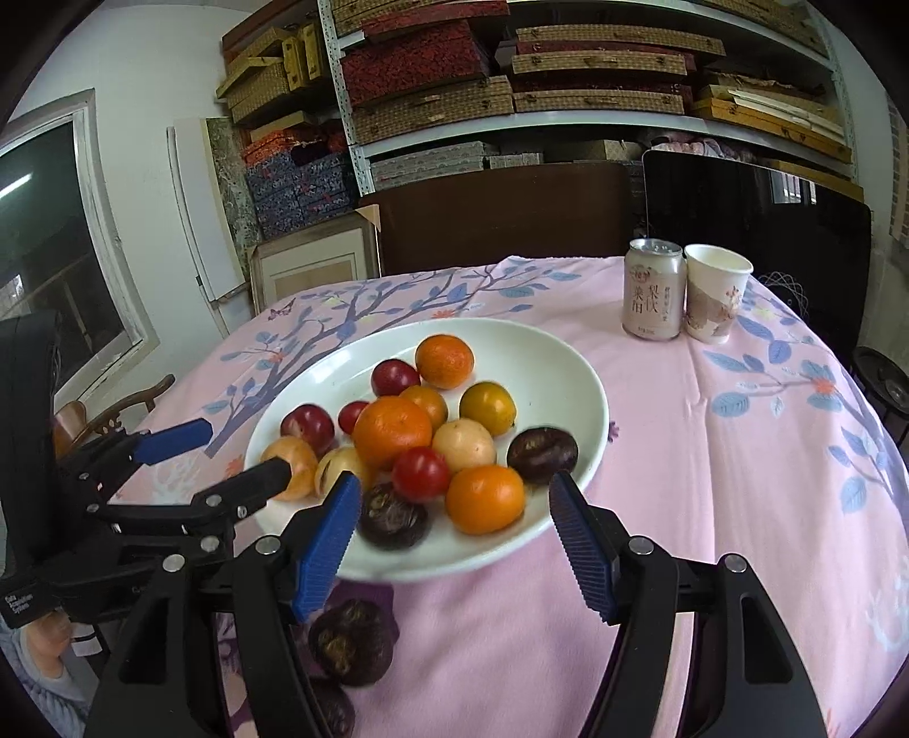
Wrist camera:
Suppose we store range-from-camera for the paper cup and the dark passion fruit at <353, 642>. Which gets the minimum of the two ranges, the paper cup or the dark passion fruit at <353, 642>?
Answer: the dark passion fruit
In a mirrored, selfie-style preview of this shot, which way from the paper cup is the small red tomato at <421, 473>: right or left?
Answer: right
Shifting my gaze from the small red tomato at <421, 473> to the paper cup in this shot, do my eyes move right or left?
Answer: right
Suppose one were moved onto the camera's line of sight to the other, both keeping their distances. Which of the dark passion fruit at <353, 642> or the paper cup would be blocked?
Answer: the paper cup
To crop the dark passion fruit at <353, 642> out of the photo while keeping the paper cup, which edge should you trim from: top or bottom?
Answer: bottom
